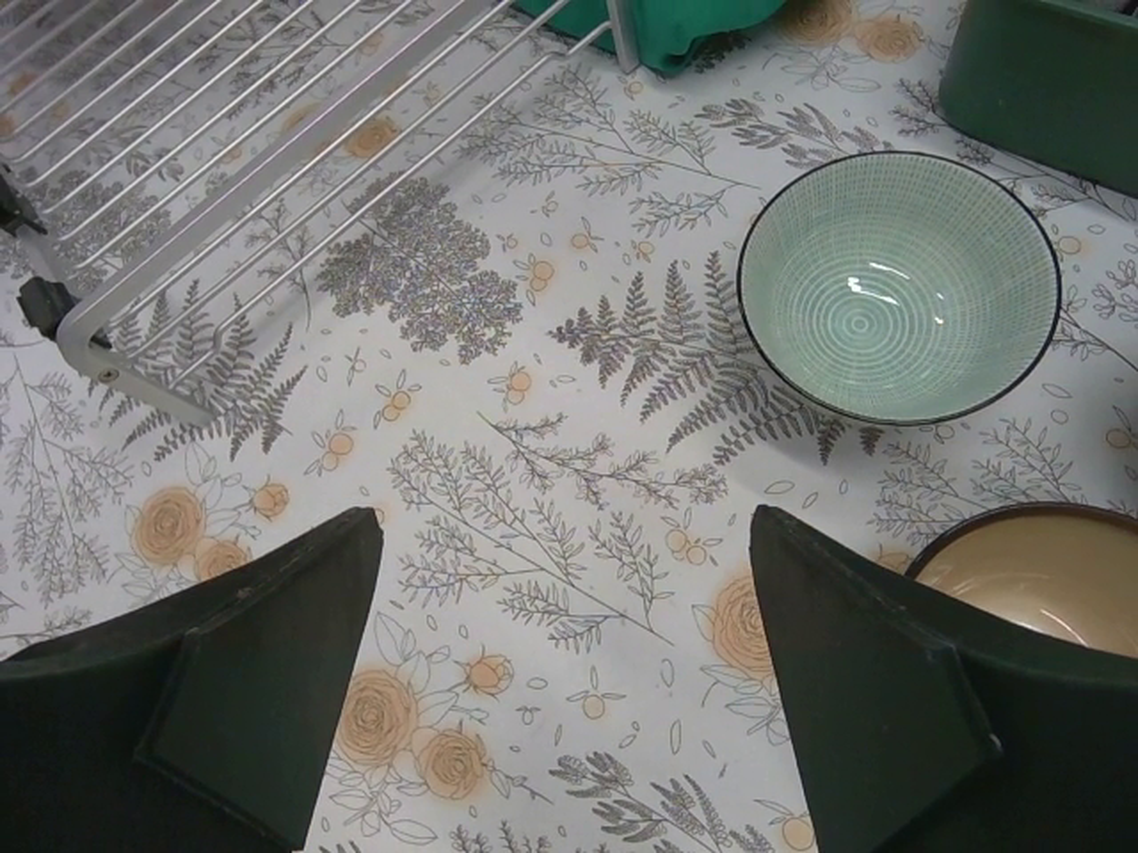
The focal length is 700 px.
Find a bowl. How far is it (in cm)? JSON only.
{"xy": [898, 276], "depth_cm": 29.5}
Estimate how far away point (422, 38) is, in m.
0.286
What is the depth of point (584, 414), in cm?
32.4
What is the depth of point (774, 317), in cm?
29.0
